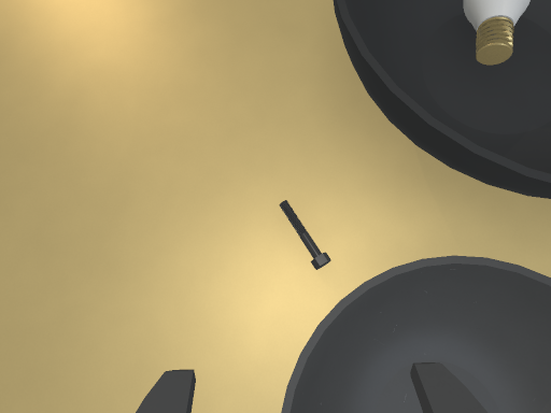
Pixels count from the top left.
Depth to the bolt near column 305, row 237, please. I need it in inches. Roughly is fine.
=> around 8 in
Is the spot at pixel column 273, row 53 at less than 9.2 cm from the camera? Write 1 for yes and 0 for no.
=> 0
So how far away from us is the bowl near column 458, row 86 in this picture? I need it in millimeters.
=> around 213 mm
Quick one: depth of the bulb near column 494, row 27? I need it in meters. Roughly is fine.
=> around 0.19 m
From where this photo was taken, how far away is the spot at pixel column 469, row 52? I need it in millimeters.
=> around 219 mm
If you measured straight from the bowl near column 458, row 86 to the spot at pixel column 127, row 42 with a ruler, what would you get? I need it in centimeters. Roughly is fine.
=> around 19 cm
